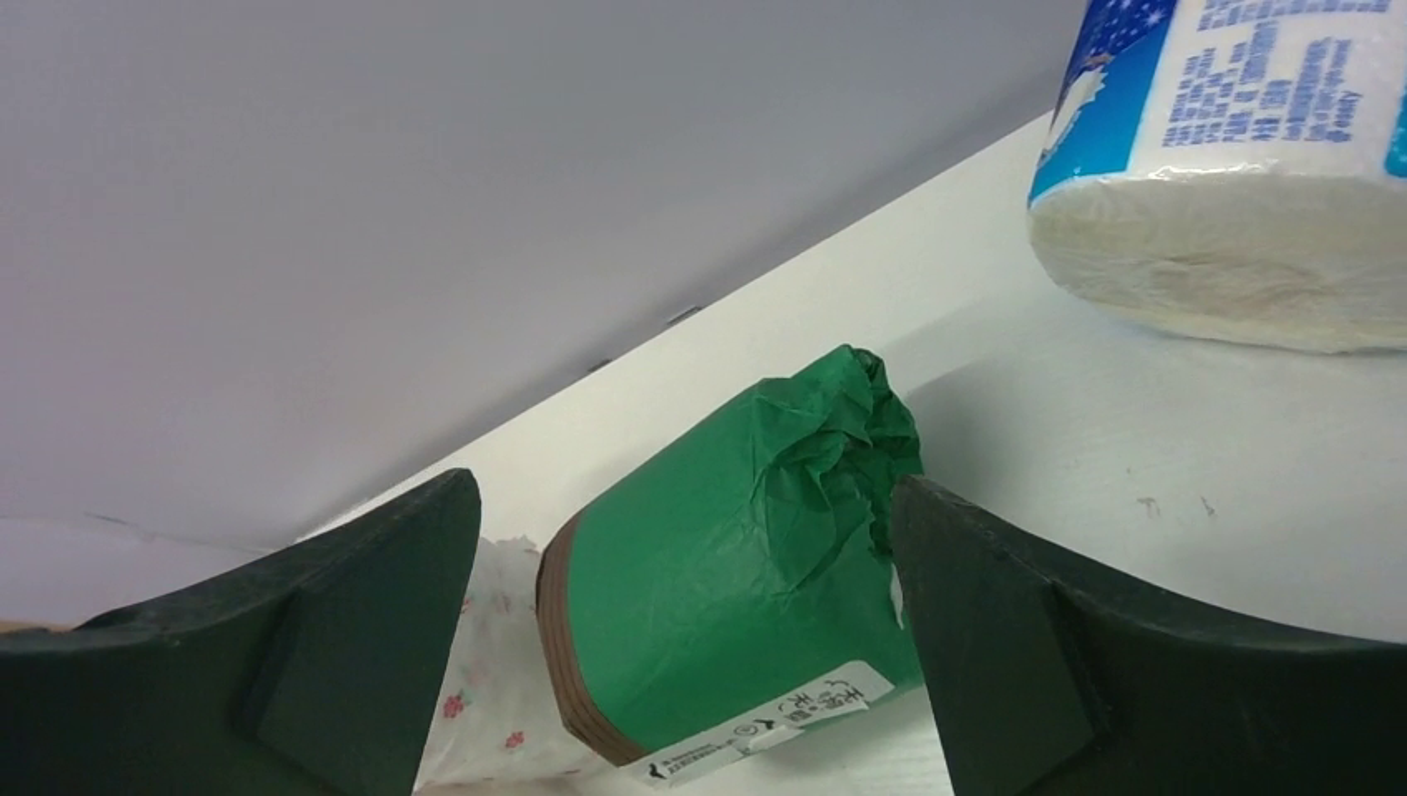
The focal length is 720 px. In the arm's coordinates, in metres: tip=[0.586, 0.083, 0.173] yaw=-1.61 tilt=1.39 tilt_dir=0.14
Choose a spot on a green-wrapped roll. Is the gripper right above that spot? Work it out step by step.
Green-wrapped roll: at (715, 581)
Where the gripper would land: (1004, 591)
Gap right in the picture ≈ -0.046 m
Gap up in the picture ≈ -0.005 m
Picture right, in the arm's axes = (cos(yaw), sin(yaw)) = (cos(-1.61), sin(-1.61)) = (-0.039, -0.999)
Picture up, in the arm's axes = (-sin(yaw), cos(yaw)) = (0.999, -0.039)
Move = gap right × picture right + gap up × picture up = -0.046 × (-0.039, -0.999) + (-0.005) × (0.999, -0.039) = (-0.003, 0.046) m
Target = tip + move = (0.586, 0.083) + (-0.003, 0.046) = (0.583, 0.129) m
Length of the move = √((-0.003)² + 0.046²) = 0.046 m
Lined up (within 0.02 m)? 0.046 ≥ 0.02, so no
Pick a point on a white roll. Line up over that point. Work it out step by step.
White roll: at (1218, 191)
Where the gripper would land: (1004, 591)
Gap right in the picture ≈ 0.099 m
Gap up in the picture ≈ 0.056 m
Picture right, in the arm's axes = (cos(yaw), sin(yaw)) = (cos(-1.61), sin(-1.61)) = (-0.039, -0.999)
Picture up, in the arm's axes = (-sin(yaw), cos(yaw)) = (0.999, -0.039)
Move = gap right × picture right + gap up × picture up = 0.099 × (-0.039, -0.999) + 0.056 × (0.999, -0.039) = (0.052, -0.101) m
Target = tip + move = (0.586, 0.083) + (0.052, -0.101) = (0.638, -0.018) m
Length of the move = √(0.052² + (-0.101)²) = 0.114 m
Lined up before the move (within 0.02 m)? 0.114 ≥ 0.02, so no
